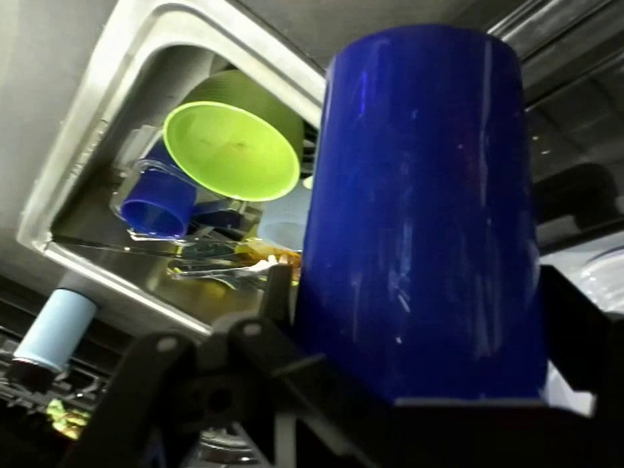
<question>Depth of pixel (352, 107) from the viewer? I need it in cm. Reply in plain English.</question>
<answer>Somewhere near 14.8 centimetres.</answer>
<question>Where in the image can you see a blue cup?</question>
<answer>(421, 159)</answer>
